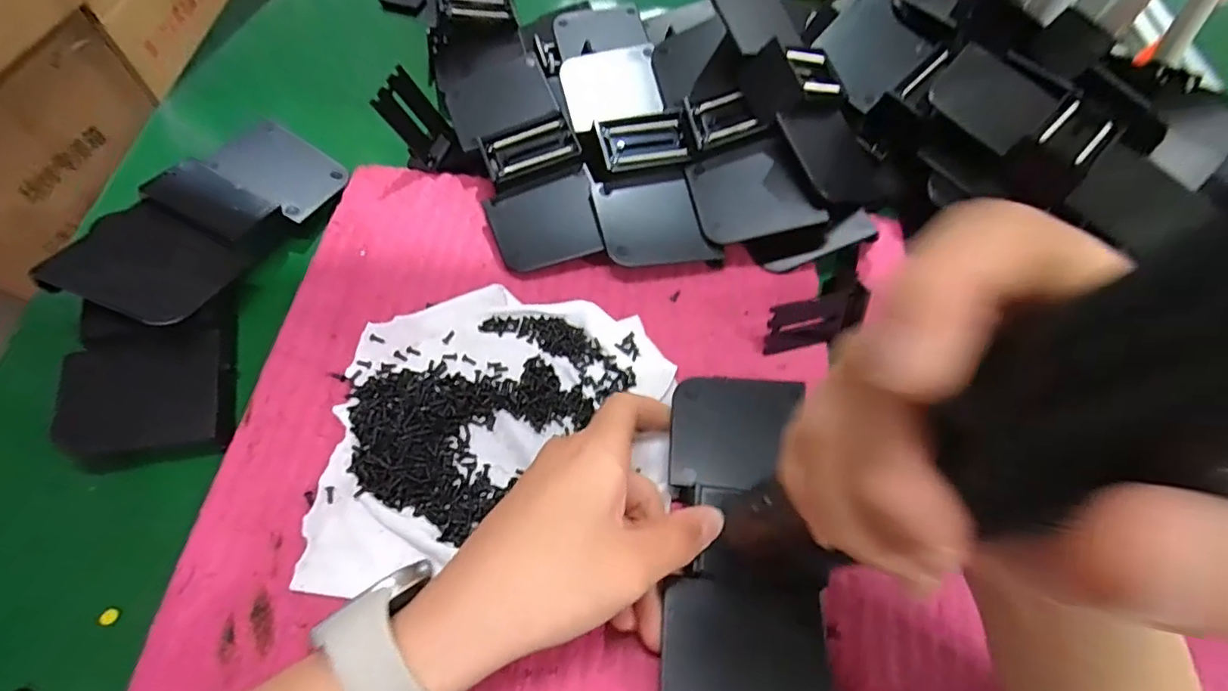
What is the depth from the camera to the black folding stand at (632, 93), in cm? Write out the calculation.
Edge pixels: (597, 52), (667, 263)
Physical size across the line of sight ≈ 14.3 cm
Size in the image = √((667 − 597)² + (263 − 52)²) = 222 px
Focal length ≈ 570 px
Distance from the camera = focal length × physical size ÷ size in the image = 570 × 14.3 ÷ 222 = 36.7 cm
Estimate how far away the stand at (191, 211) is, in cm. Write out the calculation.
Edge pixels: (32, 277), (348, 173)
Physical size across the line of sight ≈ 19.9 cm
Size in the image = √((348 − 32)² + (277 − 173)²) = 333 px
Distance from the camera = focal length × physical size ÷ size in the image = 570 × 19.9 ÷ 333 = 34.1 cm
